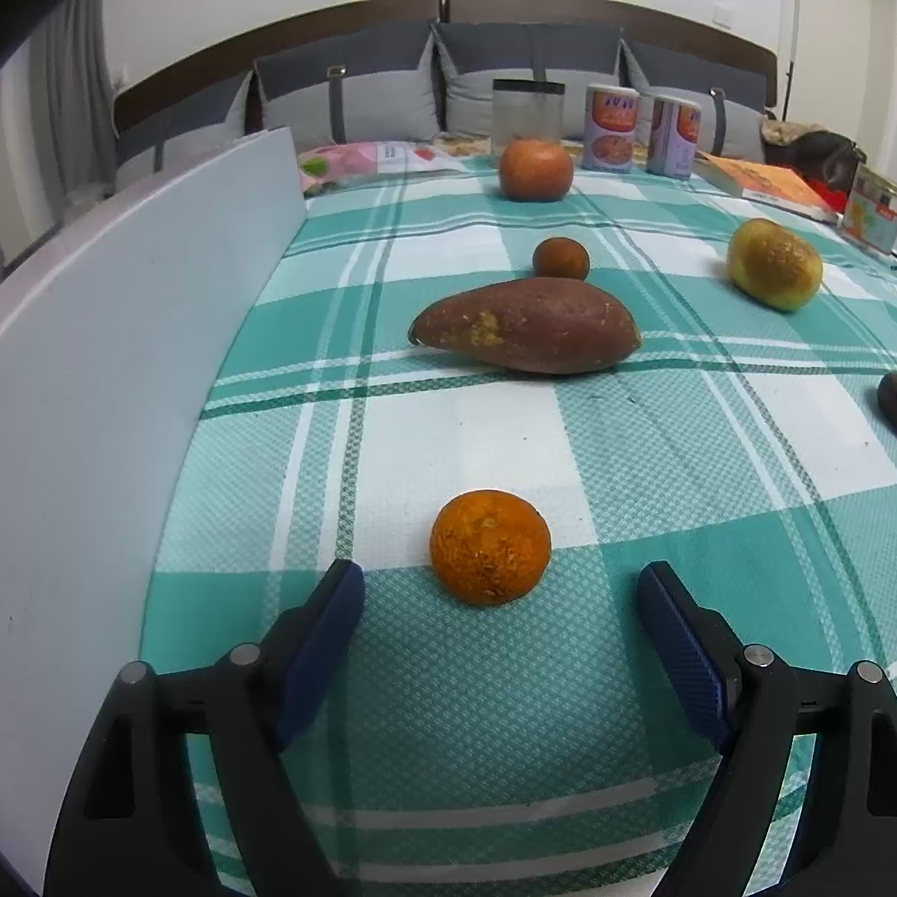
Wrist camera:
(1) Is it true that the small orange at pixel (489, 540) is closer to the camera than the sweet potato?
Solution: Yes
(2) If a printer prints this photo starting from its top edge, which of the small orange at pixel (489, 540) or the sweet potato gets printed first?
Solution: The sweet potato
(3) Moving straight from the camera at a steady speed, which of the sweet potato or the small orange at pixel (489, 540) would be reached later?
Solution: The sweet potato
